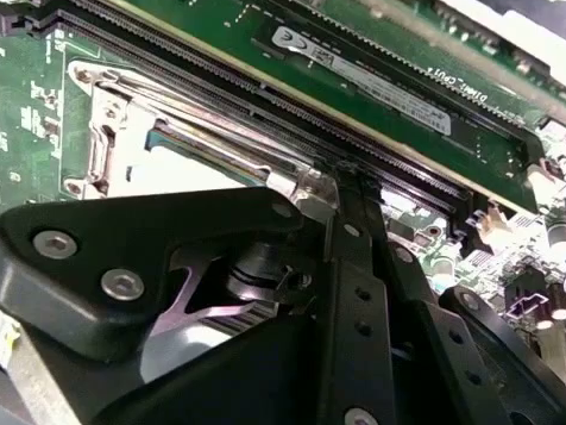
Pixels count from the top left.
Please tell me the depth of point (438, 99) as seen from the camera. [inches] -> 4.7
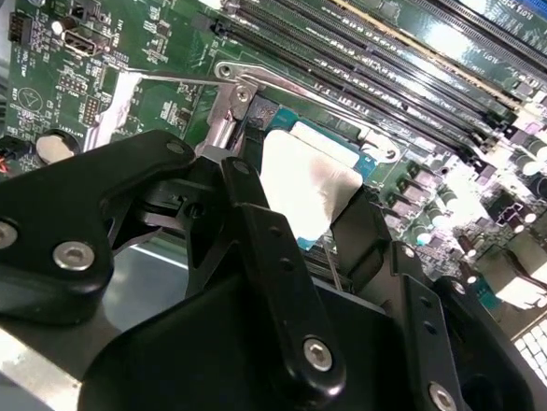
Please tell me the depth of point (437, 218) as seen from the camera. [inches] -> 8.0
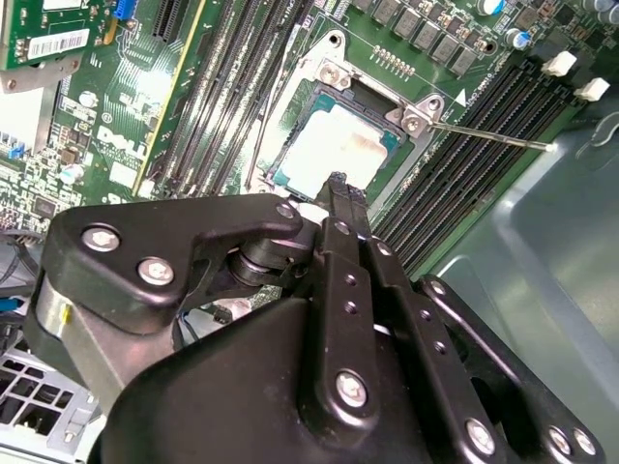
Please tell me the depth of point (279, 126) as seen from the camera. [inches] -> 7.5
